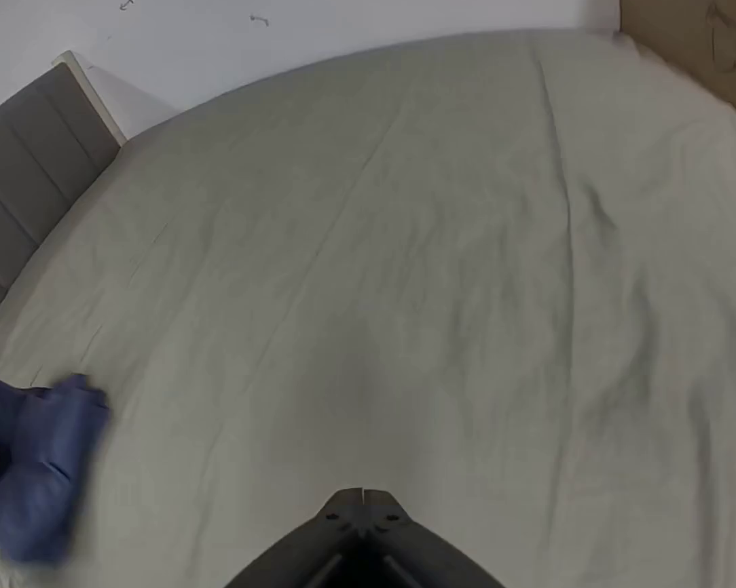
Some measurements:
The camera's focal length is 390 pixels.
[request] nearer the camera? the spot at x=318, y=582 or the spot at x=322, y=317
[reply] The spot at x=318, y=582.
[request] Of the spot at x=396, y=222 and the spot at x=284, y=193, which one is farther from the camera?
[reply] The spot at x=284, y=193.
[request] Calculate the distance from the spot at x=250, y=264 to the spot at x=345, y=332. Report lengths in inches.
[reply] 5.7 in.
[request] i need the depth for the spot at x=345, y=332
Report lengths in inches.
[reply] 11.4 in.
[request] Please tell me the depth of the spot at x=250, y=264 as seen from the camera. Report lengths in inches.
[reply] 14.8 in.
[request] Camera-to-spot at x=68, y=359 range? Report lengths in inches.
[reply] 14.5 in.
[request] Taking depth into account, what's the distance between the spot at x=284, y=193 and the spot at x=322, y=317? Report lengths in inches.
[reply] 8.3 in.
